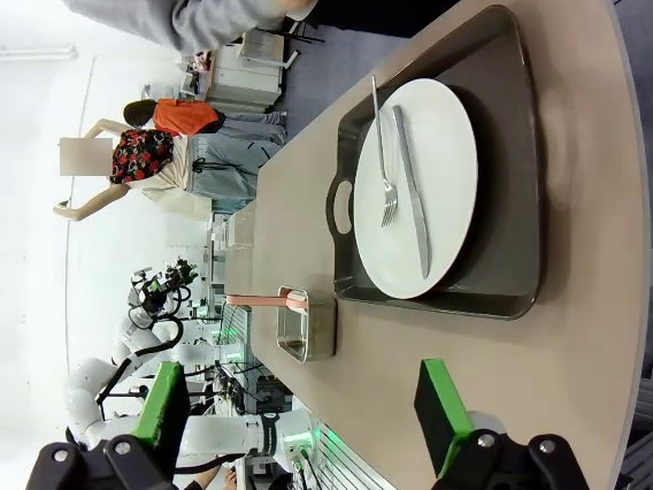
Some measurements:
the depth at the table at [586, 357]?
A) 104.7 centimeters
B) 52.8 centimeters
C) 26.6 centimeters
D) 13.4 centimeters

C

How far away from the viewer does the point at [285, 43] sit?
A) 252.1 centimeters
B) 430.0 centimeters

B

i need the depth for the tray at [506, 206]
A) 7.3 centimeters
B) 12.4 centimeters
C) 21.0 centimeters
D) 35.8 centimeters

D

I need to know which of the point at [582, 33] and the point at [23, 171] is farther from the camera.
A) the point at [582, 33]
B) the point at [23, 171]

B

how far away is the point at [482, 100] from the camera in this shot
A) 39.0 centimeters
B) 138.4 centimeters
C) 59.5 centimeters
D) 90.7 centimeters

A

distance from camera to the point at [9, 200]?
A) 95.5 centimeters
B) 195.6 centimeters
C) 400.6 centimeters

C

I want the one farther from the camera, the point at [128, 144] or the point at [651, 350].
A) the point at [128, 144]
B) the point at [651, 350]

A

